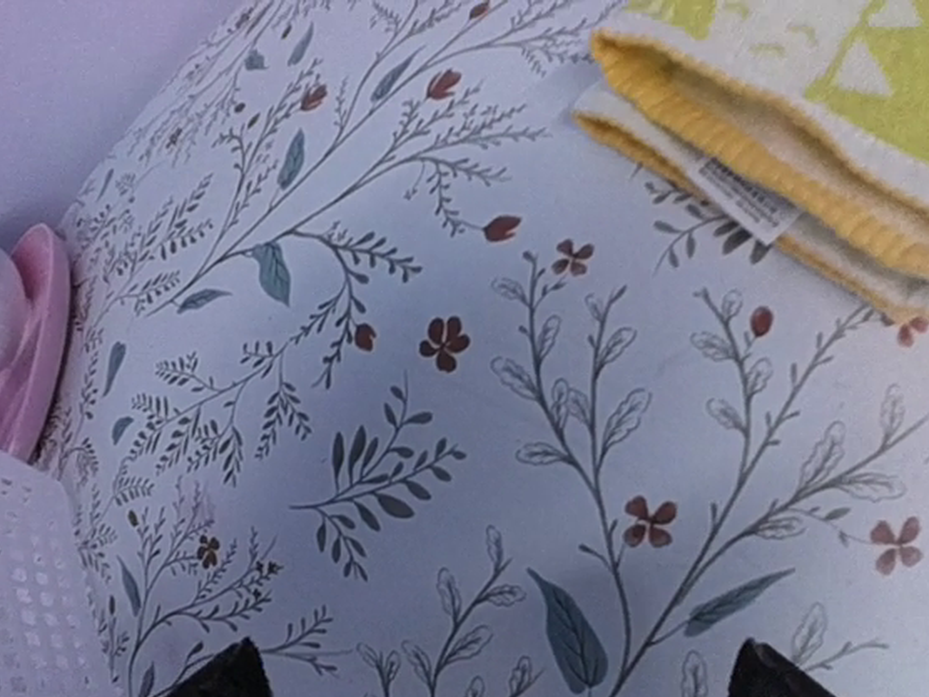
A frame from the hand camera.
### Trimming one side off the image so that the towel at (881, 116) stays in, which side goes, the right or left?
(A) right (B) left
B

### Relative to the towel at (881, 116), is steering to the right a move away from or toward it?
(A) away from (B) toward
B

